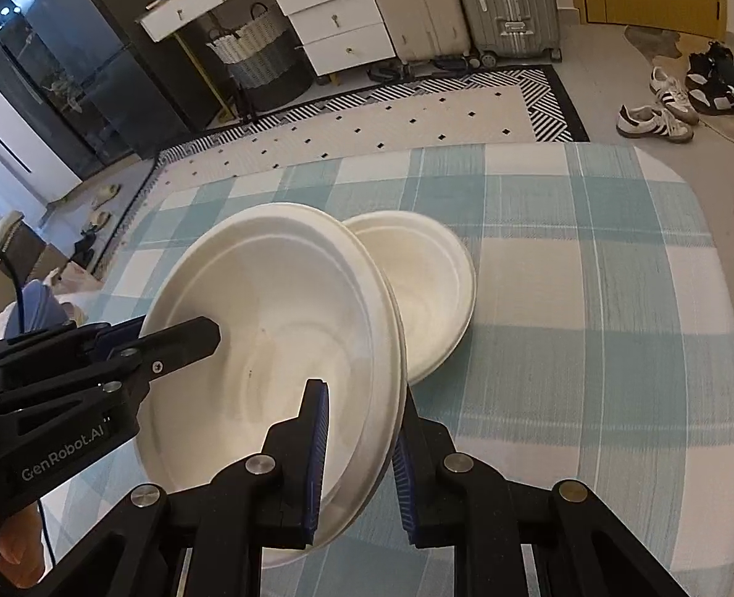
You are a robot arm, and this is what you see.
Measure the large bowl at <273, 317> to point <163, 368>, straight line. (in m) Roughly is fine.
0.05 meters.

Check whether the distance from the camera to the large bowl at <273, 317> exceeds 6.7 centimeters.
Yes.

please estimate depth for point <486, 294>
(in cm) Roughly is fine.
25 centimeters.

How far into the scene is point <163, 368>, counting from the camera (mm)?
137 millimeters.

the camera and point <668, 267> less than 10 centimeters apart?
No.

